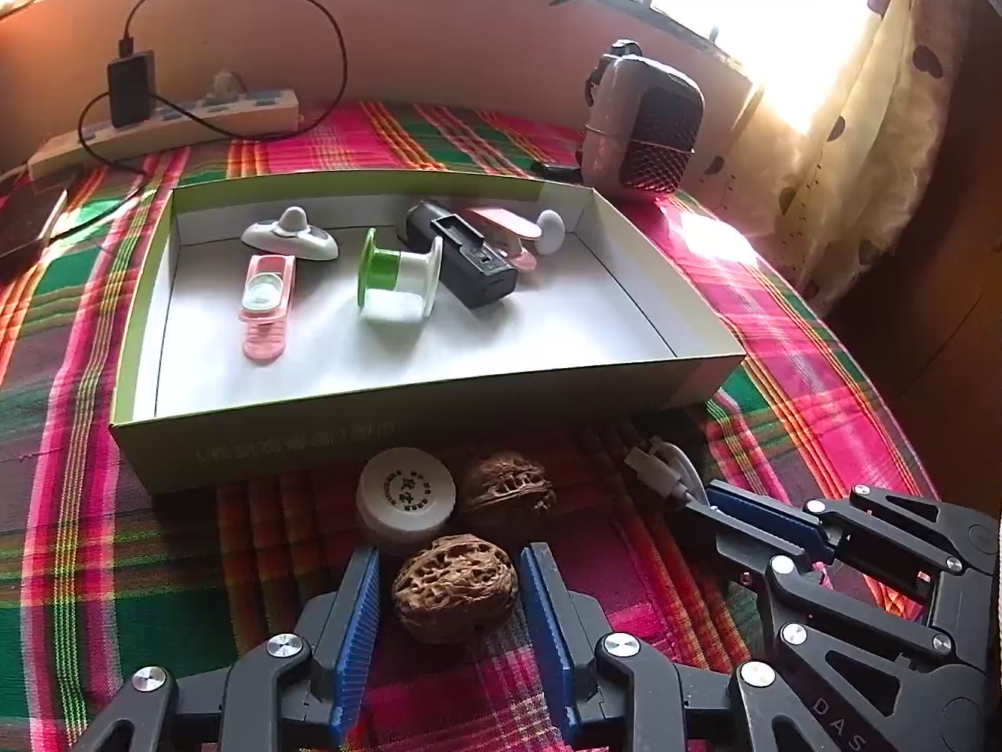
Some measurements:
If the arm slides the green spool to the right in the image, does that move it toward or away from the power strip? away from
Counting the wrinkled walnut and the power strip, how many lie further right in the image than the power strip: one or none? one
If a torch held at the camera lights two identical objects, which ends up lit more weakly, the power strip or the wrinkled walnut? the power strip
